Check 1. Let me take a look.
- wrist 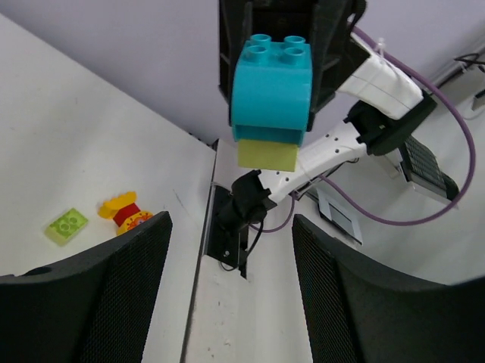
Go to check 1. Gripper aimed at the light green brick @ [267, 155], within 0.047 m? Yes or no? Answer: yes
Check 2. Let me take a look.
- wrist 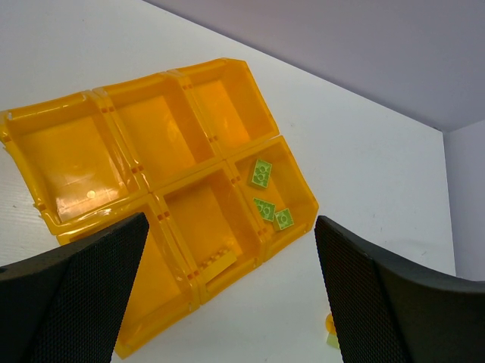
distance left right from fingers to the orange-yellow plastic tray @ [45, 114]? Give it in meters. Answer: That's 0.262 m to the left.
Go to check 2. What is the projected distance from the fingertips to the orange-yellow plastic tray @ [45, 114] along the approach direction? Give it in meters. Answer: The orange-yellow plastic tray @ [45, 114] is 0.240 m ahead.
